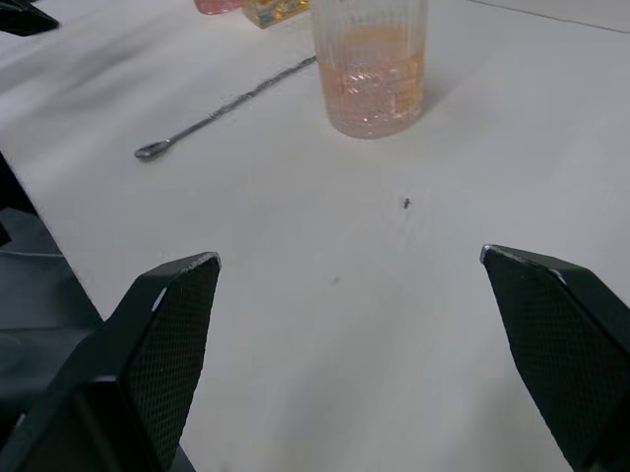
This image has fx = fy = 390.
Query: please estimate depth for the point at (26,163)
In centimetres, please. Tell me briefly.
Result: About 30.4 cm from the camera.
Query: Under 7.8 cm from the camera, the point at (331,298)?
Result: No
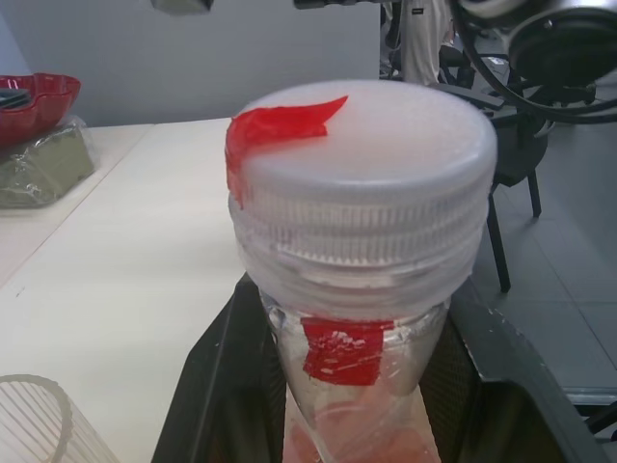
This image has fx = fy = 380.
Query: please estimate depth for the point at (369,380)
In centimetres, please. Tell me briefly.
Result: About 6.2 cm from the camera.
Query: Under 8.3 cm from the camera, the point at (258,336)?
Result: Yes
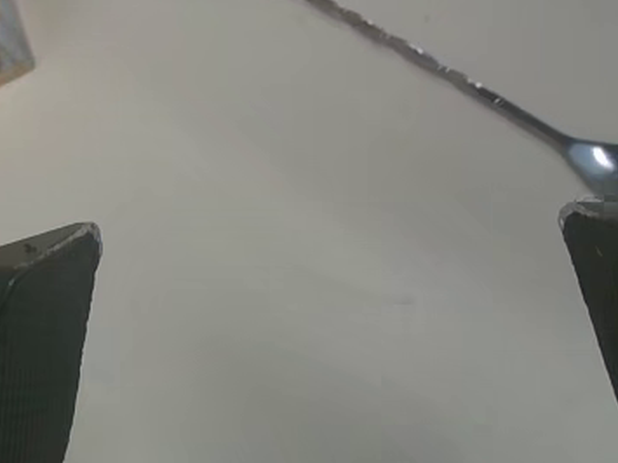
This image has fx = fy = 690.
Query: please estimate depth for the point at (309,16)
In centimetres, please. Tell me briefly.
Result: About 23.4 cm from the camera.
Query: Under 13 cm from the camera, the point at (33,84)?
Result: No
